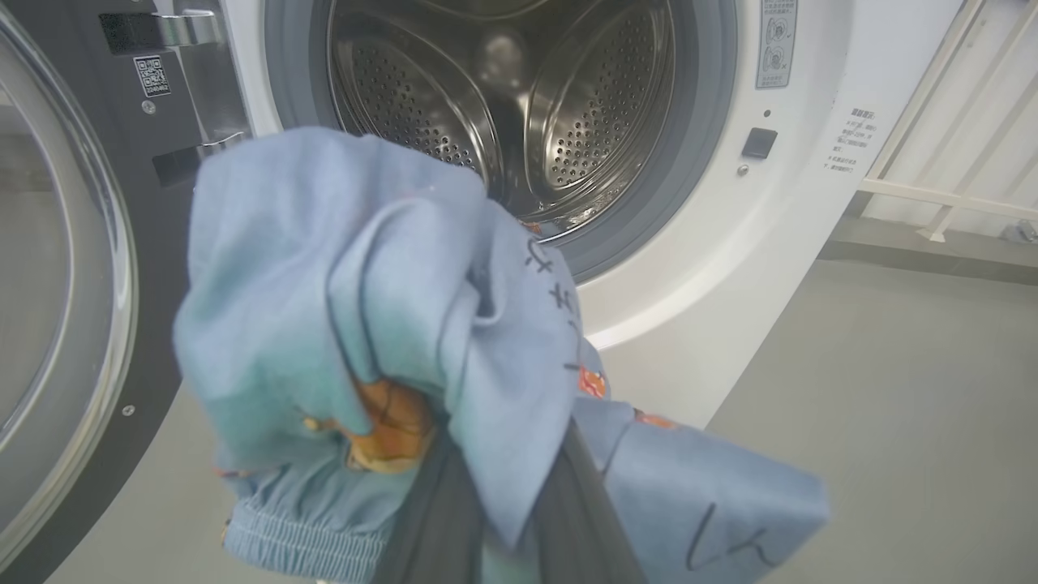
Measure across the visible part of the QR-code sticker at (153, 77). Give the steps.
Physical size ≈ 2.0 cm
Edges: (146, 56), (159, 95)
Size in pixels = √((159 − 146)² + (95 − 56)²) = 41 px
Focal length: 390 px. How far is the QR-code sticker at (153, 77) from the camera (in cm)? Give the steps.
Distance = focal length × physical size ÷ size in pixels = 390 × 2.0 ÷ 41 = 19.0 cm
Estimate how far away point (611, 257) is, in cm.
35.3
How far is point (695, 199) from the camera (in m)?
0.325
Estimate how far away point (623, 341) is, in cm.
38.9
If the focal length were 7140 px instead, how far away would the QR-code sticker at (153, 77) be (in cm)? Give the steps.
Distance = focal length × physical size ÷ size in pixels = 7140 × 2.0 ÷ 41 = 348.3 cm
